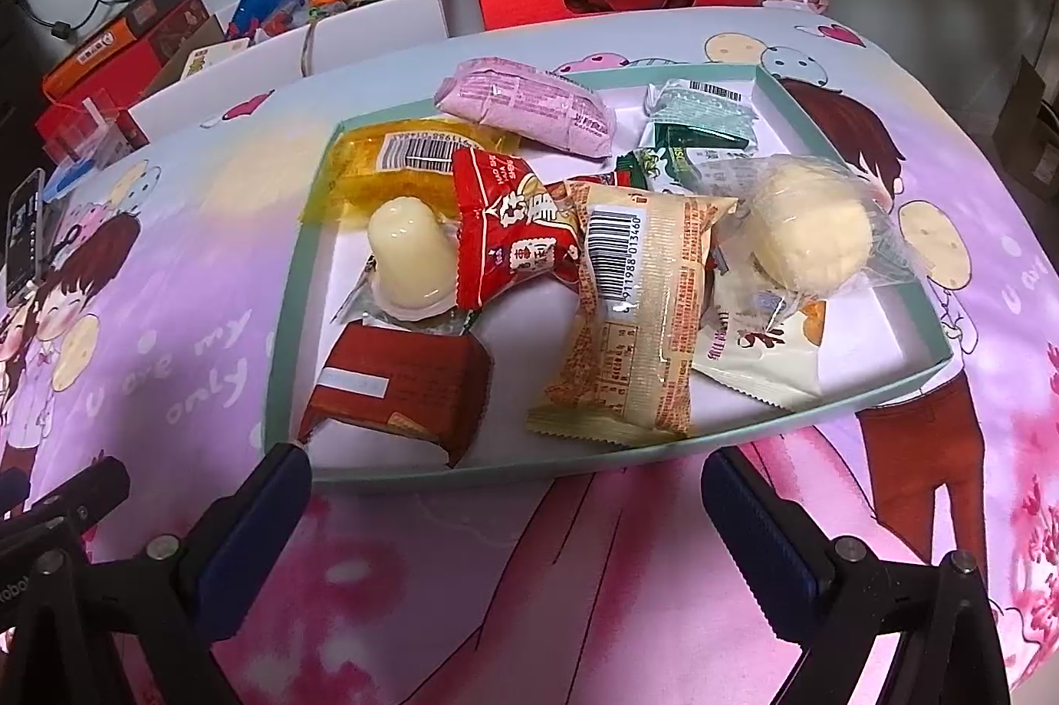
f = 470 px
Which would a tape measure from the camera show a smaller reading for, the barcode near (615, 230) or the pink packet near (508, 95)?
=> the barcode
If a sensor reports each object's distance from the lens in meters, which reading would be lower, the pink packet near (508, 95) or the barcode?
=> the barcode
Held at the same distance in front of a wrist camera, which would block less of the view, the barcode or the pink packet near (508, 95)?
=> the barcode
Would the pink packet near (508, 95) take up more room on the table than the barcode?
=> yes
